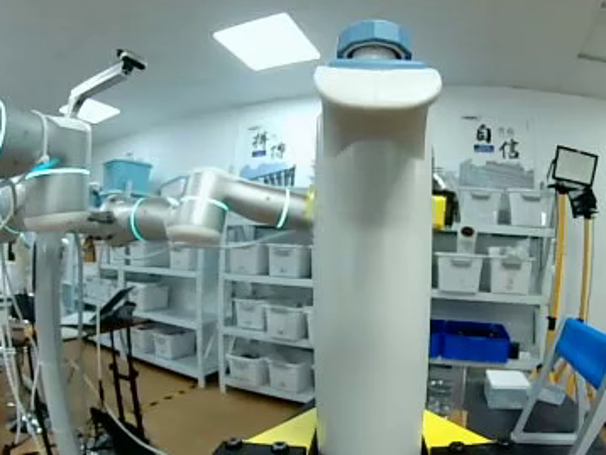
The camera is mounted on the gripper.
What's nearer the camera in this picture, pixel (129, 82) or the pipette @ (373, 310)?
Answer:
The pipette @ (373, 310).
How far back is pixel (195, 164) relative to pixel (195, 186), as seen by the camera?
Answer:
2.86 metres.
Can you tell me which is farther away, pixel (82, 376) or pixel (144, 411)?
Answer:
Pixel (144, 411).
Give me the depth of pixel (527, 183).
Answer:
2.30 metres.
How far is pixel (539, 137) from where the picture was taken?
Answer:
2.31 metres.
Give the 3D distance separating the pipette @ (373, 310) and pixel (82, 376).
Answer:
1.16 metres.
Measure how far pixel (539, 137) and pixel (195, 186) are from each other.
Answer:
2.62 metres.
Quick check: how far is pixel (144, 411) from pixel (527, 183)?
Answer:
3.29 metres.
